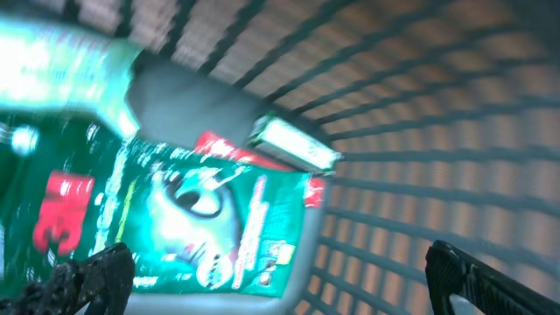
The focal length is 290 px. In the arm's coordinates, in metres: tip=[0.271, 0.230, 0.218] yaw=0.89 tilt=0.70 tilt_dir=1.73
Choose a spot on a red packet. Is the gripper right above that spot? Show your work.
Red packet: pixel (213, 145)
Where the gripper would land: (178, 201)
Offset right in the picture ≈ 0.033 m
Offset up in the picture ≈ 0.054 m
Picture right, in the arm's axes = (cos(yaw), sin(yaw)) = (cos(0.89), sin(0.89)) = (0.629, 0.777)
Picture up, in the arm's axes = (-sin(yaw), cos(yaw)) = (-0.777, 0.629)
Move = offset right × picture right + offset up × picture up = 0.033 × (0.629, 0.777) + 0.054 × (-0.777, 0.629) = (-0.021, 0.060) m
Target = tip + move = (0.271, 0.230) + (-0.021, 0.060) = (0.250, 0.290) m
Distance to move = √((-0.021)² + 0.060²) = 0.064 m
Lined up (within 0.02 m)? 0.064 ≥ 0.02, so no
